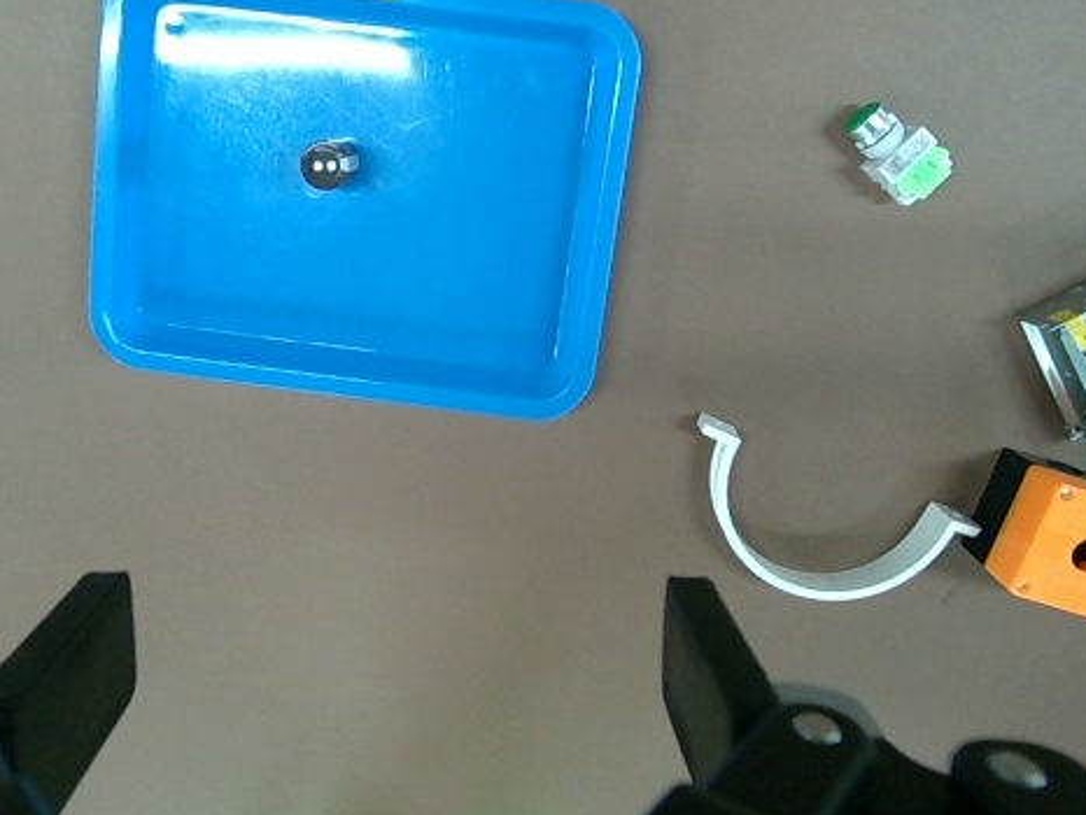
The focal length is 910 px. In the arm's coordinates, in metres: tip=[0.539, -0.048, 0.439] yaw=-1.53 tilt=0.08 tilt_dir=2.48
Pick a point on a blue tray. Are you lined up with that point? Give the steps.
Blue tray: pixel (439, 278)
Where the gripper would land: (473, 281)
Gap right in the image: about -0.023 m
Gap up in the image: about 0.003 m
Image right, in the arm's axes = (cos(yaw), sin(yaw)) = (cos(-1.53), sin(-1.53)) = (0.041, -0.999)
Image up, in the arm's axes = (-sin(yaw), cos(yaw)) = (0.999, 0.041)
Move = gap right * image right + gap up * image up = -0.023 * (0.041, -0.999) + 0.003 * (0.999, 0.041) = (0.002, 0.023) m
Target = tip + move = (0.539, -0.048) + (0.002, 0.023) = (0.541, -0.025) m
Distance to move = sqrt(0.002^2 + 0.023^2) = 0.023 m
Lined up (within 0.02 m)? 0.023 >= 0.02, so no
